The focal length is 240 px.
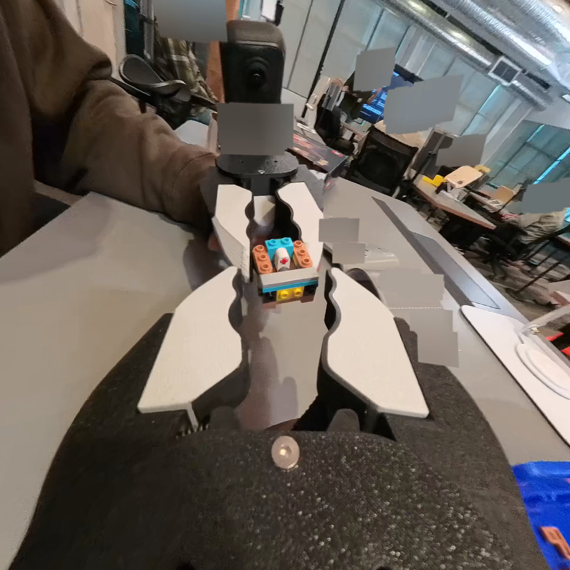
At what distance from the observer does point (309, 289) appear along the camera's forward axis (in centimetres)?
13.8

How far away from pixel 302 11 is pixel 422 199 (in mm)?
4378

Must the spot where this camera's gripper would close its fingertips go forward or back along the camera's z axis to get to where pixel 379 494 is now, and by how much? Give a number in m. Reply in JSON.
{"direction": "back", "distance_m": 0.100}

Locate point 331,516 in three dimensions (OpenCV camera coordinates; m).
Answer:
(0.008, 0.040, 0.042)

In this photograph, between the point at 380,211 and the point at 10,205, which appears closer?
the point at 10,205

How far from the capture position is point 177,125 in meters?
0.710

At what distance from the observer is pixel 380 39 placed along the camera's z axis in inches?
190.93

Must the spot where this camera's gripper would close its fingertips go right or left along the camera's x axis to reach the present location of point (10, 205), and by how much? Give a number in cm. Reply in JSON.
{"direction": "left", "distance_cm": 23.7}

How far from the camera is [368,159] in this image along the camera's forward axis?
210.2 centimetres

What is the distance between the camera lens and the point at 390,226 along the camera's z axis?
601 mm

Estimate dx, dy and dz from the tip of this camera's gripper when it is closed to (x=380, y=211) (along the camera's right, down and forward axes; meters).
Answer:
(0.263, -0.194, 0.517)

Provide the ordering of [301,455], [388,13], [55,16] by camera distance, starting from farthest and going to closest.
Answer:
[388,13]
[55,16]
[301,455]

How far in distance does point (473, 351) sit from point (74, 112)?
569 millimetres

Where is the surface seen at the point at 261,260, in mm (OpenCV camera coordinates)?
(-13, -14, 137)

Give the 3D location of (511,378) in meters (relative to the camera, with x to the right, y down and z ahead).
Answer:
(0.295, 0.122, 0.312)

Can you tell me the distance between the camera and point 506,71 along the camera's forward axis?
4.674 meters

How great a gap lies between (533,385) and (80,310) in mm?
509

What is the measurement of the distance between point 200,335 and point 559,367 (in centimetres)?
52.8

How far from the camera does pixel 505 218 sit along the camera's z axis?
3227 mm

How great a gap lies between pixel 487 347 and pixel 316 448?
41.8 cm

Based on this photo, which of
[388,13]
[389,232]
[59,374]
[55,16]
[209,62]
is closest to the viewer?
[59,374]

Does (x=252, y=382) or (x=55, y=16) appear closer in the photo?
(x=252, y=382)

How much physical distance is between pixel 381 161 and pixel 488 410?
224.6cm

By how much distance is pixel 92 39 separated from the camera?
242.7cm

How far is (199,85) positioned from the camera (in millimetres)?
1705

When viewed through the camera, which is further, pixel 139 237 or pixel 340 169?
pixel 340 169

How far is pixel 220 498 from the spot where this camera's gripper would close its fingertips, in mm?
112
